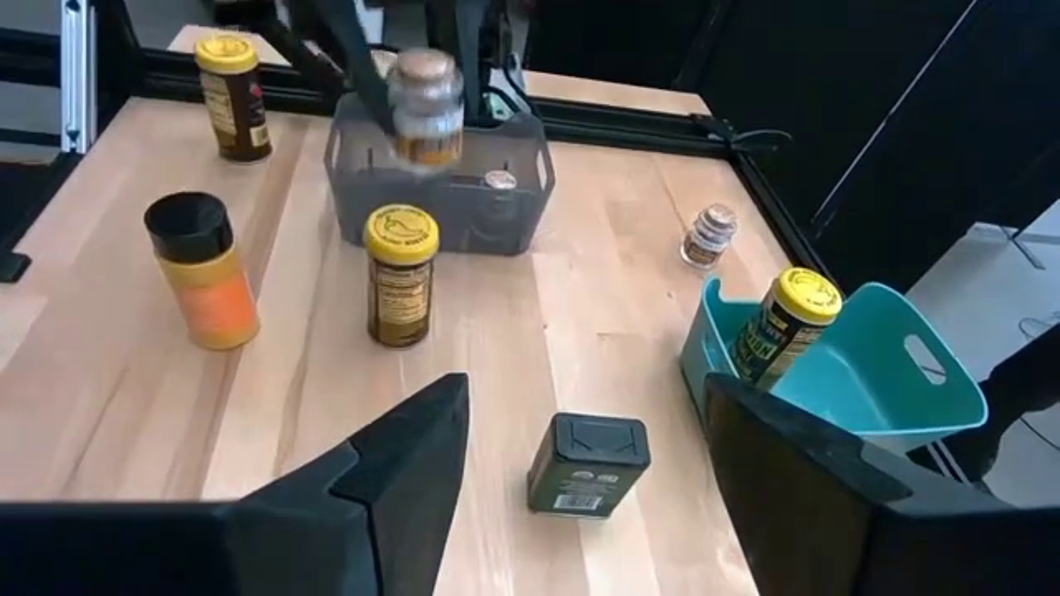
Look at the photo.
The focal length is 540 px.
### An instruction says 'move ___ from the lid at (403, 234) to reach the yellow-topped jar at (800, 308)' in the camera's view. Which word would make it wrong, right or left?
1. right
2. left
2. left

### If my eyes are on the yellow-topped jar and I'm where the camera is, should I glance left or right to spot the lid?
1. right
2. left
2. left

